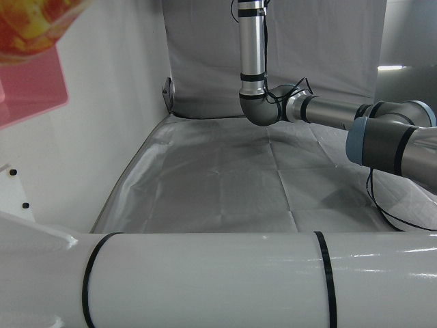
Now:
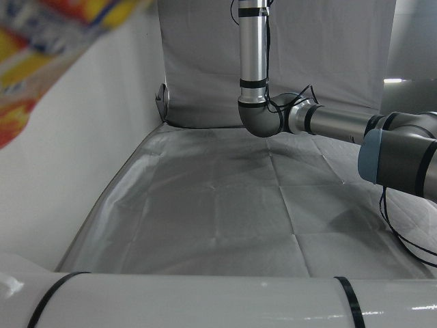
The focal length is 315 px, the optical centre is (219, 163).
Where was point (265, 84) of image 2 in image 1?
[264, 77]
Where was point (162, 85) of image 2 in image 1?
[168, 78]
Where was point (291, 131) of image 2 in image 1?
[288, 120]
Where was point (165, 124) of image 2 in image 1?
[171, 115]
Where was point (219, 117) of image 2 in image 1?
[222, 108]
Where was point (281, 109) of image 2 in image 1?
[279, 100]
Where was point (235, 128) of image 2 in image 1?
[237, 118]
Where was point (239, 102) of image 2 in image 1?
[240, 94]
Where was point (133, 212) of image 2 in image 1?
[147, 194]
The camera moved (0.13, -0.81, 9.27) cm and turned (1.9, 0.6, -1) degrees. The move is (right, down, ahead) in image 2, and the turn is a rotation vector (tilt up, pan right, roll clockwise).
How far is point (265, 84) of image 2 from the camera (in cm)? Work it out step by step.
In image 1: (264, 77)
Lens distortion: small
With the camera's turn undone = (264, 77) rotated by (-1.9, -0.6, 1) degrees = (262, 89)
Disparity in y = 89 - 84 = 5 px, too small to triangulate
Depth by eye ≈ 89.0 cm
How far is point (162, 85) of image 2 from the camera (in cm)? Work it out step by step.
In image 1: (168, 78)
Lens distortion: small
With the camera's turn undone = (168, 78) rotated by (-1.9, -0.6, 1) degrees = (166, 88)
Disparity in x = 166 - 162 = 4 px, too small to triangulate
Depth by eye ≈ 131.6 cm
